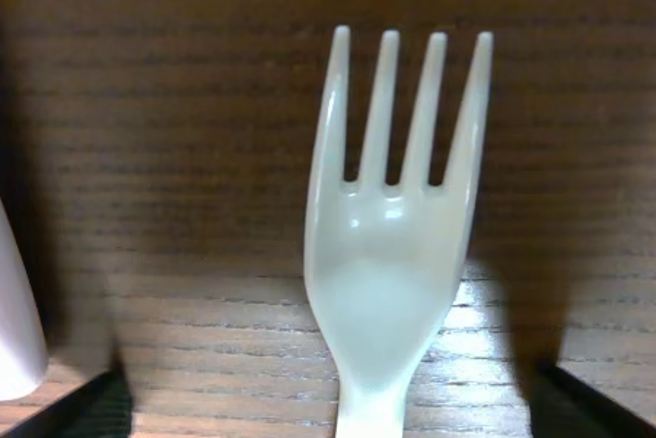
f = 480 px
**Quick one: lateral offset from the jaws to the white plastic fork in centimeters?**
Maybe 0.9 centimeters to the right.

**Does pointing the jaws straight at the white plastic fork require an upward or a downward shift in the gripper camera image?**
Move the hand up.

